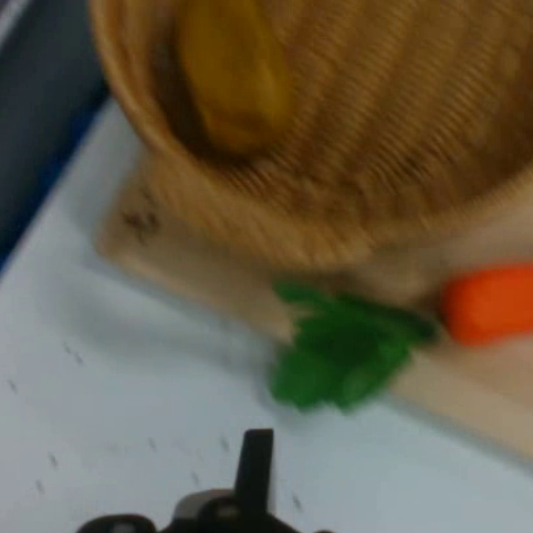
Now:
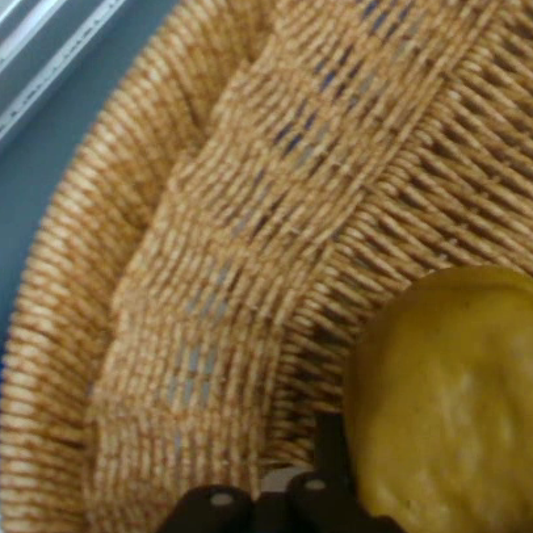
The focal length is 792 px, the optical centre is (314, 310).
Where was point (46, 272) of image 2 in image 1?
out of view
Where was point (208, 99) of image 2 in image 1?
out of view
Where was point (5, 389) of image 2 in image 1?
[92, 11]
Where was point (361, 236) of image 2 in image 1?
out of view
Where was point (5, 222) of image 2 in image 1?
[18, 92]
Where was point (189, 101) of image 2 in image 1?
out of view
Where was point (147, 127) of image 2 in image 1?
out of view
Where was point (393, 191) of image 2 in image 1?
out of view
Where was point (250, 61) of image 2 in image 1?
out of view
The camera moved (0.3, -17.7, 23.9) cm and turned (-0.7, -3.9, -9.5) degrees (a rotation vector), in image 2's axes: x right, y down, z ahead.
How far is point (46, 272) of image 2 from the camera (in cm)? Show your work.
Same point in image 1: out of view, so can't triangulate
Estimated depth ≈ 15.4 cm
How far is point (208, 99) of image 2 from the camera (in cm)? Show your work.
Same point in image 1: out of view, so can't triangulate
Estimated depth ≈ 17.7 cm
